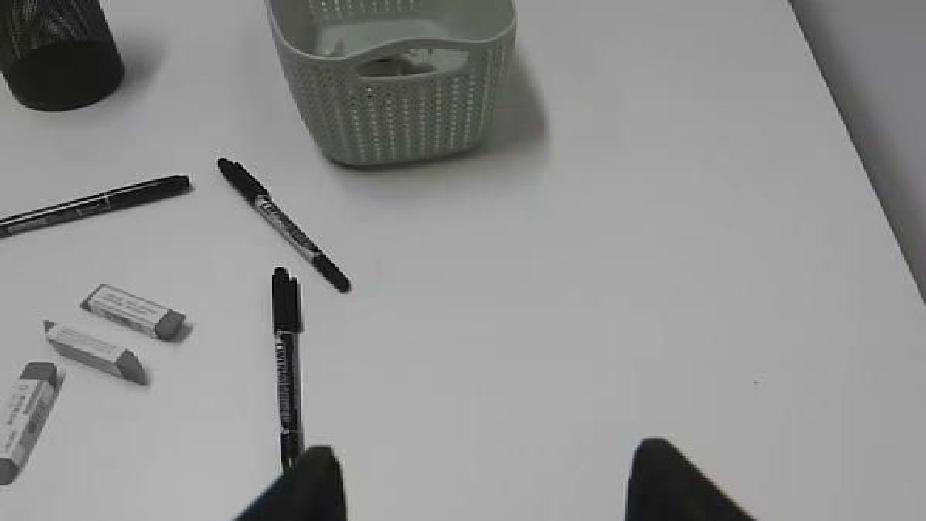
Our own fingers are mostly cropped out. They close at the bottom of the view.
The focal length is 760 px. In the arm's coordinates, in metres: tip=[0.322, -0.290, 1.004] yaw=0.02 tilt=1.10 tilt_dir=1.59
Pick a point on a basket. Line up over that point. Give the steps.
Basket: pixel (396, 81)
Going straight down, the gripper lands: below the image
Offset right in the image ≈ -0.050 m
Offset up in the image ≈ 0.347 m
Image right, in the arm's axes = (cos(yaw), sin(yaw)) = (cos(0.02), sin(0.02)) = (1.000, 0.020)
Image up, in the arm's axes = (-sin(yaw), cos(yaw)) = (-0.020, 1.000)
Move = offset right × image right + offset up × image up = -0.050 × (1.000, 0.020) + 0.347 × (-0.020, 1.000) = (-0.057, 0.346) m
Target = tip + move = (0.322, -0.290) + (-0.057, 0.346) = (0.265, 0.056) m
Length of the move = √((-0.057)² + 0.346²) = 0.351 m
Lined up already (within 0.02 m)? 0.351 ≥ 0.02, so no
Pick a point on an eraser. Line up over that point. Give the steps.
Eraser: pixel (108, 302)
Going straight down, the gripper lands: below the image
Offset right in the image ≈ -0.207 m
Offset up in the image ≈ 0.230 m
Image right, in the arm's axes = (cos(yaw), sin(yaw)) = (cos(0.02), sin(0.02)) = (1.000, 0.020)
Image up, in the arm's axes = (-sin(yaw), cos(yaw)) = (-0.020, 1.000)
Move = offset right × image right + offset up × image up = -0.207 × (1.000, 0.020) + 0.230 × (-0.020, 1.000) = (-0.212, 0.226) m
Target = tip + move = (0.322, -0.290) + (-0.212, 0.226) = (0.110, -0.064) m
Length of the move = √((-0.212)² + 0.226²) = 0.310 m
Lined up already (within 0.02 m)? 0.310 ≥ 0.02, so no
